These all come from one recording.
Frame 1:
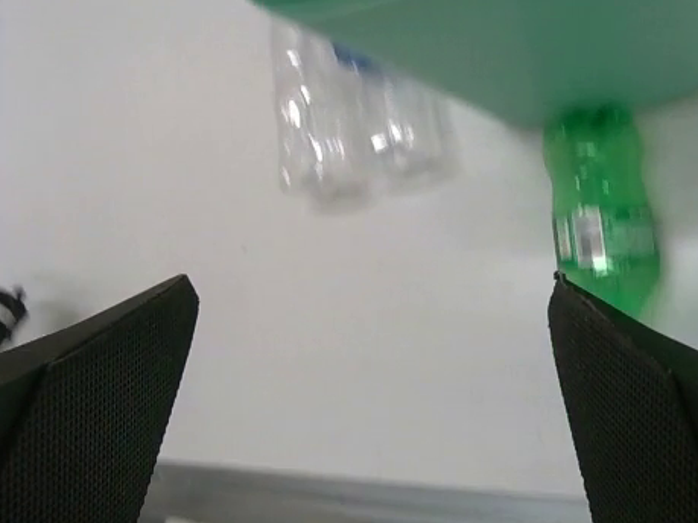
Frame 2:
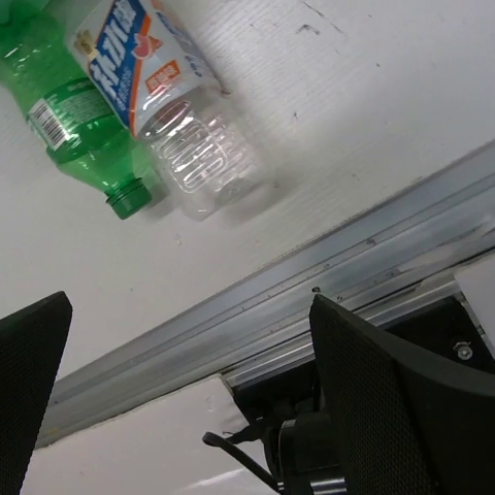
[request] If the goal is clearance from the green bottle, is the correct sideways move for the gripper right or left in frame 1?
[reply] left
